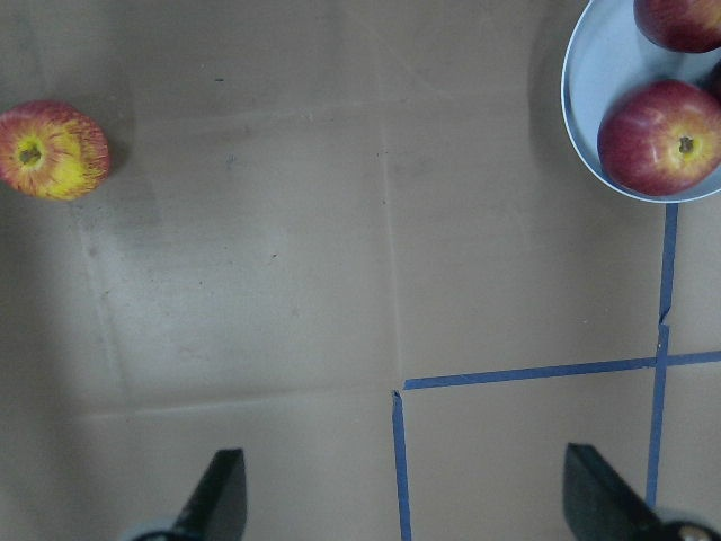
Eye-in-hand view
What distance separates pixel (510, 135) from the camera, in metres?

0.410 metres

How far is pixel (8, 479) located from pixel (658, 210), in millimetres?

631 millimetres

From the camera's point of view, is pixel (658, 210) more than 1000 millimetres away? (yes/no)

no

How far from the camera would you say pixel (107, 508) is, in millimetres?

496 millimetres

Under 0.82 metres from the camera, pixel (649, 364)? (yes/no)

yes

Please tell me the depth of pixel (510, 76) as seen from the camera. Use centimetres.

39.8 centimetres

